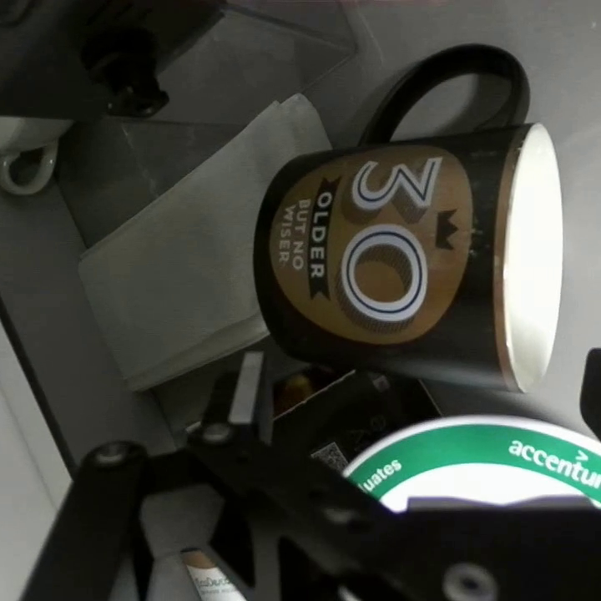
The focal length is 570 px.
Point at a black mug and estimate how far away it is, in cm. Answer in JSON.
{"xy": [407, 240], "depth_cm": 17.3}
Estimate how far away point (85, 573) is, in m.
0.079
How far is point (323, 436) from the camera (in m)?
0.293
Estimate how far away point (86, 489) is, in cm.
9.8
